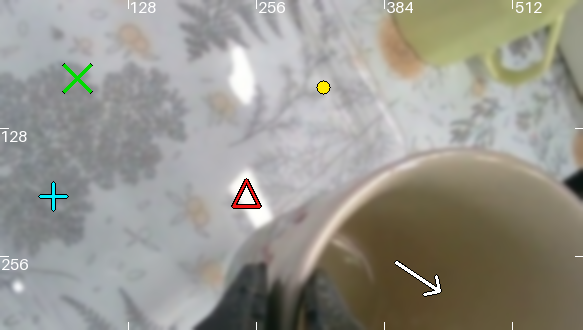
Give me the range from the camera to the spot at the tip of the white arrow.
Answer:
7.8 inches
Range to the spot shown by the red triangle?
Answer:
13.7 inches
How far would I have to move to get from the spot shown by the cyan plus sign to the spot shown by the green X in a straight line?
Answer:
2.4 inches
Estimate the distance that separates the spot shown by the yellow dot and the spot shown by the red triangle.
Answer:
3.5 inches
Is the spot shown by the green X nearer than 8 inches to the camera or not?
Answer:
no
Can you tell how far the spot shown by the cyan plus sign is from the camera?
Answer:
11.4 inches
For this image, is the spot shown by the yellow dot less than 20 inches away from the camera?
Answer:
yes
